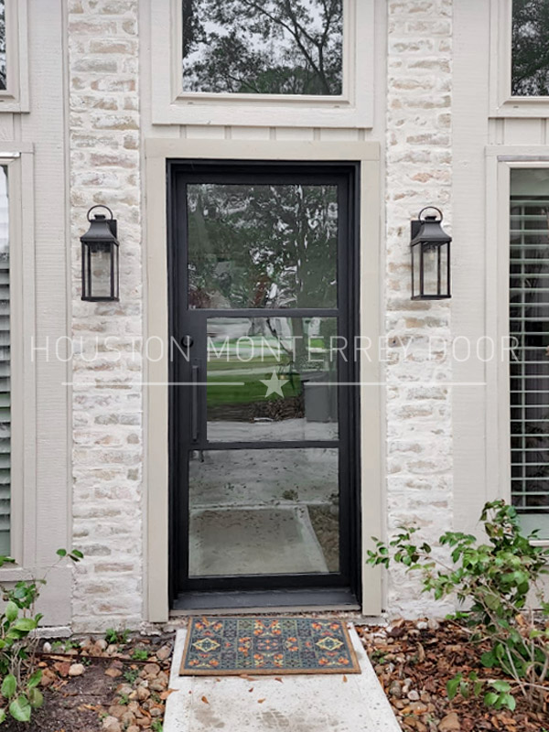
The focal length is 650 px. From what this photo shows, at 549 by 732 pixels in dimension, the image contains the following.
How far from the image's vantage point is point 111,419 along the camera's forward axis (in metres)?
3.34

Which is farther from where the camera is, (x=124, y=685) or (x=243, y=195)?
(x=243, y=195)

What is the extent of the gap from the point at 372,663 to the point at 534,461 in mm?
1401

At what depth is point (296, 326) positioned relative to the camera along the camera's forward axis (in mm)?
3580

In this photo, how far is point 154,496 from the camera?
3371 millimetres

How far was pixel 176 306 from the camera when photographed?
138 inches

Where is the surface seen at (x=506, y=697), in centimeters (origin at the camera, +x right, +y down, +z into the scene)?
(83, 118, 231)

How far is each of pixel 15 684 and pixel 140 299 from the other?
1.81m

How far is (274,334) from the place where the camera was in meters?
3.57

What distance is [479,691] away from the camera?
2.54 metres

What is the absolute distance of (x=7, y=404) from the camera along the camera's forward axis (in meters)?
3.36

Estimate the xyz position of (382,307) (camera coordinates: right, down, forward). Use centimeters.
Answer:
(57, -31, 344)

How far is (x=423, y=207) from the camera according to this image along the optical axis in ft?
11.2

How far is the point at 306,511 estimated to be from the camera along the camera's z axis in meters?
3.64

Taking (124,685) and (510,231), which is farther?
(510,231)

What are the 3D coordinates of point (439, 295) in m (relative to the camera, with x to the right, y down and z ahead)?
(0.84, -0.36, 3.29)

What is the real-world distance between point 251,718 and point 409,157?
277 cm

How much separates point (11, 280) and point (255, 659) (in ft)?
7.27

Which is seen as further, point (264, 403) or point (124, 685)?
point (264, 403)

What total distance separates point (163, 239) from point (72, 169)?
0.57 meters

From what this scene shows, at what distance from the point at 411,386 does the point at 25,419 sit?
6.59ft
